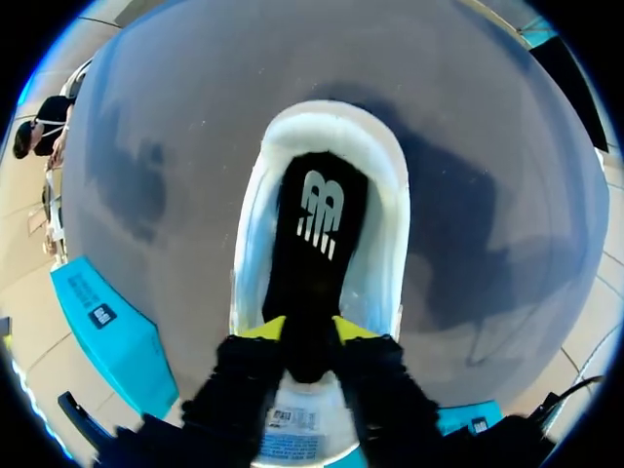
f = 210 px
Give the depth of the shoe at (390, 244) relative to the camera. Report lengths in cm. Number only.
9.1
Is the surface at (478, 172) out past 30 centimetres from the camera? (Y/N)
N.
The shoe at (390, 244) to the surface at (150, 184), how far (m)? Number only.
0.273
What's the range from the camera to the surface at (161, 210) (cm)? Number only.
20.4
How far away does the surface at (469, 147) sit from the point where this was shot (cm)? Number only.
13.6
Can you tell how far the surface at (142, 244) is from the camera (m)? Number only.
0.225
